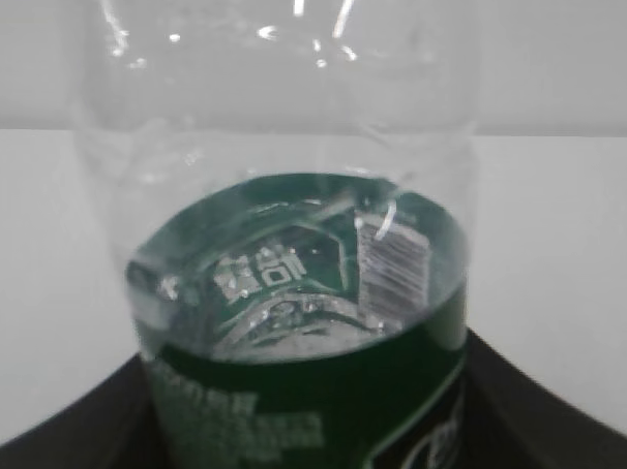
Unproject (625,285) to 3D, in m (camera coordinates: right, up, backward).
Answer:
(0.138, -0.023, -0.228)

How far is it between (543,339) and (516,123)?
208mm

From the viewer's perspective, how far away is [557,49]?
329mm

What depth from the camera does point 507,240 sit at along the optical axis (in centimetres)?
25.6

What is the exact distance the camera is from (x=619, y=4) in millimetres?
309

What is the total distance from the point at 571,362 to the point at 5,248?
0.276m

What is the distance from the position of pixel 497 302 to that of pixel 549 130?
19.9 centimetres

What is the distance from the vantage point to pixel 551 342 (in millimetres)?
205

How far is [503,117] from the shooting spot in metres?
0.362

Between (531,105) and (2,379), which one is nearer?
(2,379)

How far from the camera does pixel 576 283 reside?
23.1cm

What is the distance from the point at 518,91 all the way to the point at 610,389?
22.8cm

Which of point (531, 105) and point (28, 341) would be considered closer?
point (28, 341)

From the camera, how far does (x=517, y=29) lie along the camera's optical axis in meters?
0.324

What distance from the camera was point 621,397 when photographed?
18.5cm

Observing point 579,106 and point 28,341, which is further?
point 579,106

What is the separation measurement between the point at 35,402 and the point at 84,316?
0.044 m

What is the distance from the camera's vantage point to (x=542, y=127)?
36.6 cm

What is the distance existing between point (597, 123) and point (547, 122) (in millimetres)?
33

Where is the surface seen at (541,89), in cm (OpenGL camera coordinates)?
(15.7, 10.0, -34.8)

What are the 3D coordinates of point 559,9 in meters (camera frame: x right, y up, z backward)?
(0.153, 0.140, -0.313)
